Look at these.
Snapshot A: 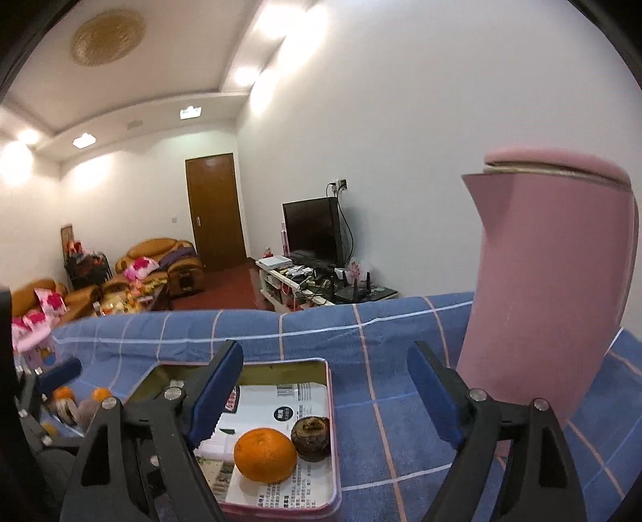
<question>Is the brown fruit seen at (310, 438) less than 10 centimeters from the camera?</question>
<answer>Nope</answer>
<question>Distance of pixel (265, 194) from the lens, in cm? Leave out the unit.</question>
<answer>299</answer>
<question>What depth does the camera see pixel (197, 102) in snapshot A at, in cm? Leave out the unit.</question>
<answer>268</answer>
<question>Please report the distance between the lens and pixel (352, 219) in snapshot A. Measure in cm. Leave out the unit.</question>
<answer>158</answer>
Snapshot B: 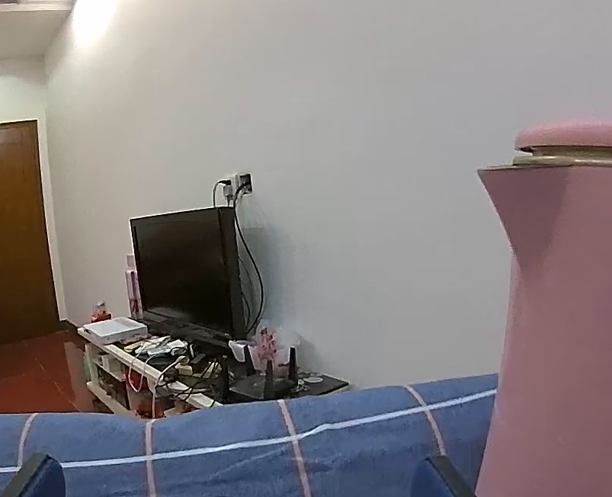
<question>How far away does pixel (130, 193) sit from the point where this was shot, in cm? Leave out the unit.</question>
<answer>248</answer>
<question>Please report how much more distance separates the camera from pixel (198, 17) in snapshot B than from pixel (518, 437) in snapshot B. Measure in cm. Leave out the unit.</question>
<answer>161</answer>
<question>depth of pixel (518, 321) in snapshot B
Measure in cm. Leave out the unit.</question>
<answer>18</answer>
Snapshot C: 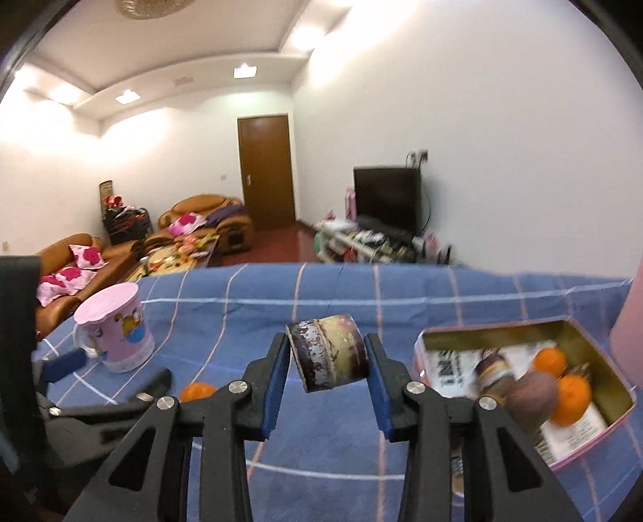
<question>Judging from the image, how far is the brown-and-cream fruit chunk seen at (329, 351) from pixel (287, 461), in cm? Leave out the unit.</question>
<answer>11</answer>
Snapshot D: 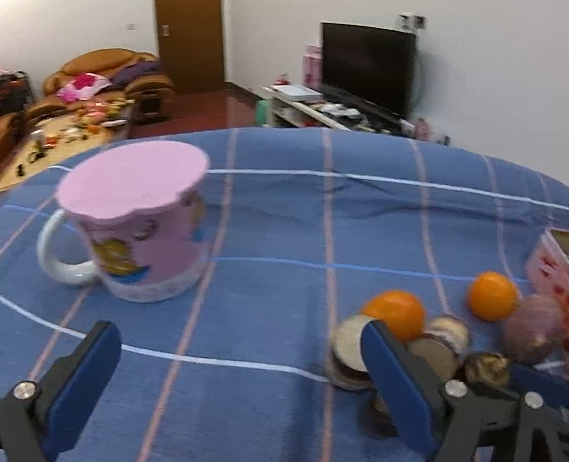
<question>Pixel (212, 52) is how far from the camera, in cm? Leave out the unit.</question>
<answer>367</answer>
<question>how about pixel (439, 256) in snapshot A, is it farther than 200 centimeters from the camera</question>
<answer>Nope</answer>
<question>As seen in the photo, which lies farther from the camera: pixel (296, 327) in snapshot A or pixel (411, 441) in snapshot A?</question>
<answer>pixel (296, 327) in snapshot A</answer>
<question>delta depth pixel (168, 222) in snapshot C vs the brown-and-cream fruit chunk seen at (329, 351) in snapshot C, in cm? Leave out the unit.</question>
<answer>302</answer>
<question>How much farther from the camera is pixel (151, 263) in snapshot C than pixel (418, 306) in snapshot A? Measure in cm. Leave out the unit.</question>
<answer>131</answer>
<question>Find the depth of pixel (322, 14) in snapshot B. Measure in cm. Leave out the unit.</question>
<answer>129</answer>
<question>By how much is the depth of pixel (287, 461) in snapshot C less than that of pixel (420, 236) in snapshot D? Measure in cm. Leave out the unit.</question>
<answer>12</answer>
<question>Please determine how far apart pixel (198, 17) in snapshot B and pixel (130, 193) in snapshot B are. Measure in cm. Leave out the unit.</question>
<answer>111</answer>
